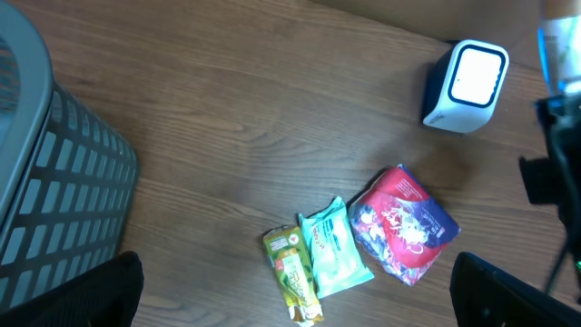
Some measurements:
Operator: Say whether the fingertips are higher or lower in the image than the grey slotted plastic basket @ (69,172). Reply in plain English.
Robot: The fingertips are lower in the image.
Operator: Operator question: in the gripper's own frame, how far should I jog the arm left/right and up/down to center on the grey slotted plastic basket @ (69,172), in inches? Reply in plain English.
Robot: To center the grey slotted plastic basket @ (69,172) on the tool axis, the gripper moves 7.6 in left and 1.8 in down.
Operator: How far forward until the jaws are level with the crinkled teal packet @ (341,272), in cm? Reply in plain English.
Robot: Depth-wise, along the approach, the crinkled teal packet @ (341,272) lies in front of the fingers by 24.8 cm.
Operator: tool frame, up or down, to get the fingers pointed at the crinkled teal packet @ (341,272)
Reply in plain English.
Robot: In the gripper frame, pointing straight at the crinkled teal packet @ (341,272) requires the gripper to move down.
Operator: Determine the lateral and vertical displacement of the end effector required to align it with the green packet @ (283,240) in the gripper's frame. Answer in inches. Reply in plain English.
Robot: To center the green packet @ (283,240) on the tool axis, the gripper moves 0.5 in left and 8.1 in down.
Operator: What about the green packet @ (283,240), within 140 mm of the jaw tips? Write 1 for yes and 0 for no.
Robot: 0
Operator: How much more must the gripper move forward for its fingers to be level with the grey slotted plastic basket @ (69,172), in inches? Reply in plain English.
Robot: For the fingertips to be even with the grey slotted plastic basket @ (69,172), the arm must advance 6.1 in.
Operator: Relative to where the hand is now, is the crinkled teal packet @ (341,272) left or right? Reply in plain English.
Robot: Aligning the TCP with the crinkled teal packet @ (341,272) requires a shift to the right.
